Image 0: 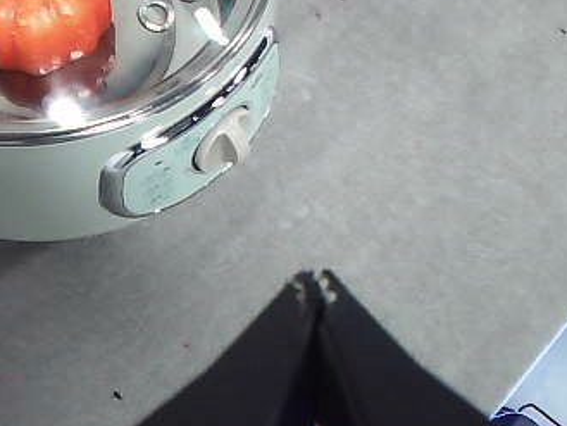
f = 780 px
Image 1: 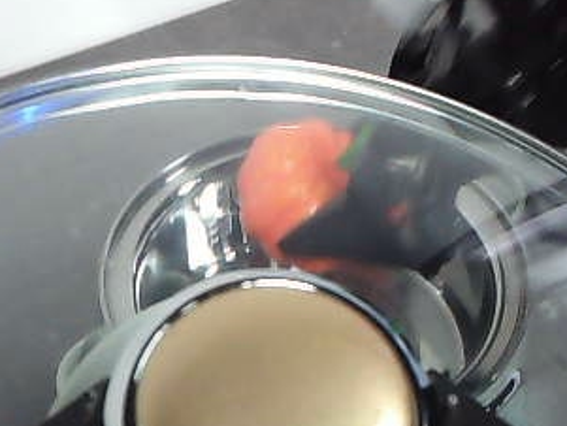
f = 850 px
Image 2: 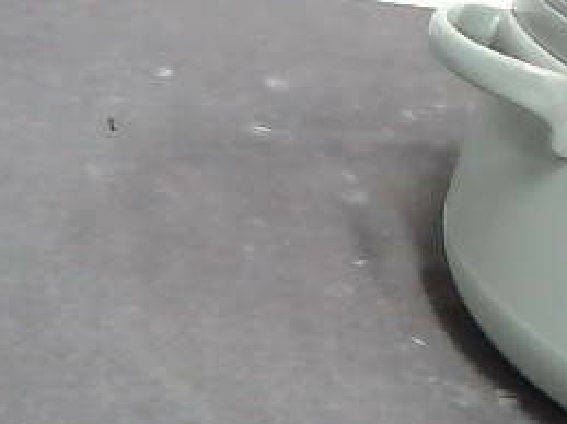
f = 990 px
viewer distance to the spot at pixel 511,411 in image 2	34.7 cm
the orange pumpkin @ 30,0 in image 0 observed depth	39.0 cm
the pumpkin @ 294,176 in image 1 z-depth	20.8 cm
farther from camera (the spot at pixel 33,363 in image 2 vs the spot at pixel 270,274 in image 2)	the spot at pixel 270,274 in image 2
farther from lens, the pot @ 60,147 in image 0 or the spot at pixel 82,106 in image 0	the spot at pixel 82,106 in image 0
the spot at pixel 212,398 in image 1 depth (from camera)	10.6 cm
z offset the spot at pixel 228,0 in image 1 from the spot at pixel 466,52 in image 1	59.2 cm
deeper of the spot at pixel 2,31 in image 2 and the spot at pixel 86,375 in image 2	the spot at pixel 2,31 in image 2
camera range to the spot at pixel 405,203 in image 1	20.8 cm
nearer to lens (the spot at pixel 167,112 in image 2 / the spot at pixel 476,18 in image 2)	the spot at pixel 476,18 in image 2
